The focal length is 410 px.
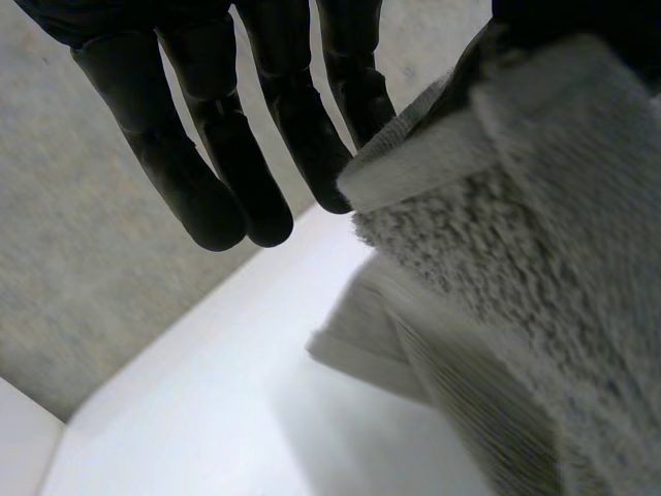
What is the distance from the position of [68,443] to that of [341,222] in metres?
0.44

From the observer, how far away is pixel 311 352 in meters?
0.33

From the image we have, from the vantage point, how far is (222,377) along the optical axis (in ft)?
1.28

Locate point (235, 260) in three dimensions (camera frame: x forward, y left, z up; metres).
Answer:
(0.647, 0.152, -0.015)

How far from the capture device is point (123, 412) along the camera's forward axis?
472mm

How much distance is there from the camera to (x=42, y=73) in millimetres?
513

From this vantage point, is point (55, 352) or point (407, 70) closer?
point (55, 352)

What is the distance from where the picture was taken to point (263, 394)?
0.32 m

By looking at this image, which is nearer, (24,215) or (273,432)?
(273,432)

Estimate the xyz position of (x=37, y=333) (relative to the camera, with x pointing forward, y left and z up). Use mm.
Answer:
(556, 407, -114)

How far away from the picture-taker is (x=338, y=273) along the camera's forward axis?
0.41 meters

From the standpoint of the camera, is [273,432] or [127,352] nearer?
[273,432]

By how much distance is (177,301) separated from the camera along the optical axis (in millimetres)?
622

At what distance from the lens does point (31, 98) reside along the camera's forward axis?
20.20 inches

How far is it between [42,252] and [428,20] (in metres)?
0.72

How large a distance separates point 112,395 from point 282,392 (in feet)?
1.19

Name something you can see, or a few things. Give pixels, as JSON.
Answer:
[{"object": "towel", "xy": [516, 280]}]

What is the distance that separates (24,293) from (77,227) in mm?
112
